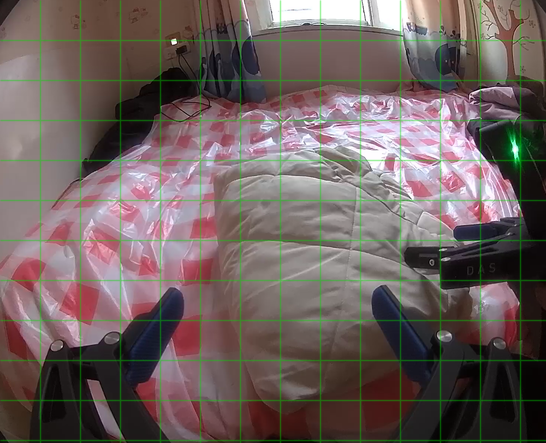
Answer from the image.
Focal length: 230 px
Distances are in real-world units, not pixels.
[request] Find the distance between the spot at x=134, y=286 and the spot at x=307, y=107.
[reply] Approximately 91.6 cm
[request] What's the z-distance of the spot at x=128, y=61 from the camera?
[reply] Approximately 87.7 cm
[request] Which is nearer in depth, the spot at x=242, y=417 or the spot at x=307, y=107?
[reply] The spot at x=242, y=417
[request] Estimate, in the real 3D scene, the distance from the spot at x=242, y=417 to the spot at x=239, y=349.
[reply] Approximately 8.0 cm
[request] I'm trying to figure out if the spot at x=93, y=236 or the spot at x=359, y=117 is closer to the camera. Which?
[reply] The spot at x=93, y=236
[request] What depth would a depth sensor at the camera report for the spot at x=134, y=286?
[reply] Approximately 29.8 cm
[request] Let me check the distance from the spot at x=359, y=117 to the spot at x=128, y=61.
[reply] Approximately 128.8 cm
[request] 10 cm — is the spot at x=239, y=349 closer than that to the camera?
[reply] No
